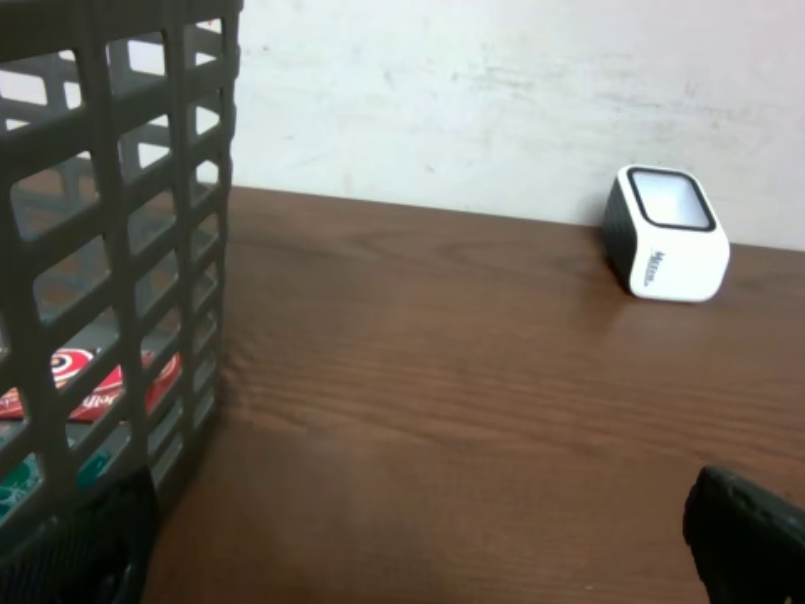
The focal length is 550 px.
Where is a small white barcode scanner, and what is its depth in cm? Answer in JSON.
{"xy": [666, 240], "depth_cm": 47.1}
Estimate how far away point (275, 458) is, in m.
0.298
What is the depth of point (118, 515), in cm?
8.5
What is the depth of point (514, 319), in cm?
44.2
